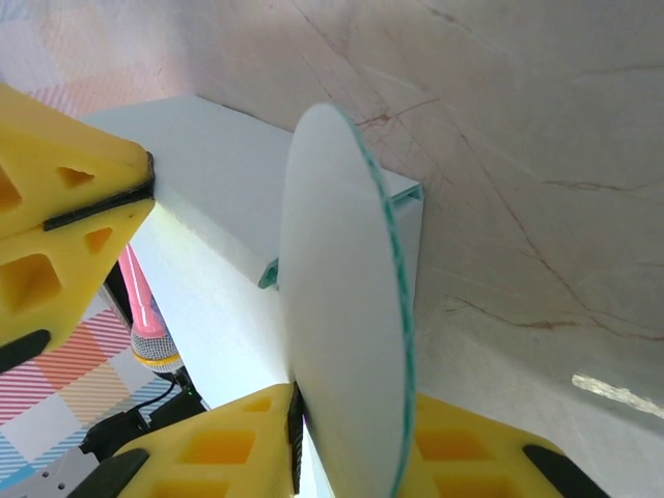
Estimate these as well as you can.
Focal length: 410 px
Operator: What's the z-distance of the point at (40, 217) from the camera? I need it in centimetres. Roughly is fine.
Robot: Depth: 8 centimetres.
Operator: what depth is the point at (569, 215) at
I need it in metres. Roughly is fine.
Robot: 0.07 metres from the camera.
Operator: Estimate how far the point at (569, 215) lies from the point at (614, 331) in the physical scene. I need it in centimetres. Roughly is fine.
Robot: Estimated: 2 centimetres.
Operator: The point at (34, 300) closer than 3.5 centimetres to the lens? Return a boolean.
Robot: false
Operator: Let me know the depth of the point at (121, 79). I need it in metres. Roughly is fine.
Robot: Estimated at 0.20 metres.
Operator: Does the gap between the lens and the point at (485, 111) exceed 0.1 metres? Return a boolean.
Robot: false
